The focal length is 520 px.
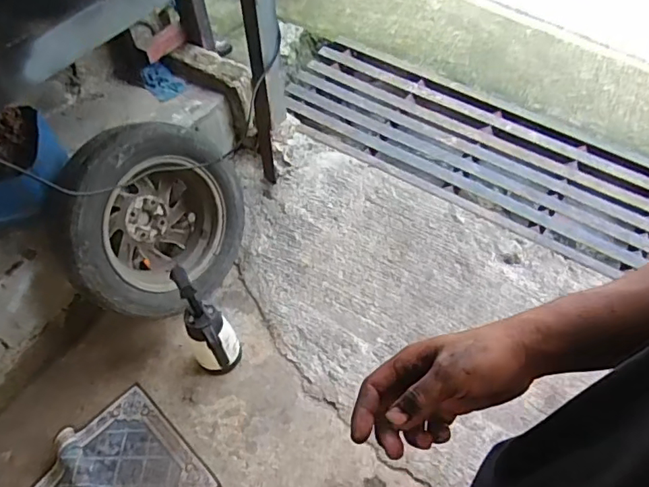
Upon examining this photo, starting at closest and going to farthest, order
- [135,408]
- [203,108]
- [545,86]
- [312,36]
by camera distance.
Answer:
[135,408] → [203,108] → [545,86] → [312,36]

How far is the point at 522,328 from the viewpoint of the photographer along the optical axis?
0.40m

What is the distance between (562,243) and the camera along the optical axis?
1.58 meters

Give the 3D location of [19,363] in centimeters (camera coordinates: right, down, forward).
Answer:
(-87.0, 34.4, 148.8)

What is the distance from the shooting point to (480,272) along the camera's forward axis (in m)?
1.54

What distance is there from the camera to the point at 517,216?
1.65 metres

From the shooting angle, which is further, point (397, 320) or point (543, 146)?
point (543, 146)

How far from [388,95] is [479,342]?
1.68 m

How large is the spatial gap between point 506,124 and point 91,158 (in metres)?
1.38

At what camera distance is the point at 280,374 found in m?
1.53

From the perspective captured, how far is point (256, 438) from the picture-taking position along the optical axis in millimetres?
1414

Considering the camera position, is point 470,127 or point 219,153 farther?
point 470,127

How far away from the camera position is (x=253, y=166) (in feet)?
6.12

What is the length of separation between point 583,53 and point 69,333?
2.18 m

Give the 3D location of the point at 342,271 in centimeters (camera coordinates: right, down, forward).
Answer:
(5.4, 8.6, 160.6)

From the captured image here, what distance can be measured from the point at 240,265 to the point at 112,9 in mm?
954

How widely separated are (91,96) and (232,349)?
995 millimetres

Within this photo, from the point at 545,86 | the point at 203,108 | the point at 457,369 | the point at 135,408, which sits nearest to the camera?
the point at 457,369

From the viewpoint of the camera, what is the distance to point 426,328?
1510 millimetres

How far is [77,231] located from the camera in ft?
4.22

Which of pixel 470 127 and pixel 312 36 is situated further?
pixel 312 36

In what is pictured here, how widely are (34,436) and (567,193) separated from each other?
1.77 metres

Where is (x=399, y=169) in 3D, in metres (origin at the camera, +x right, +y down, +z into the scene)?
(0.255, -0.249, 1.758)
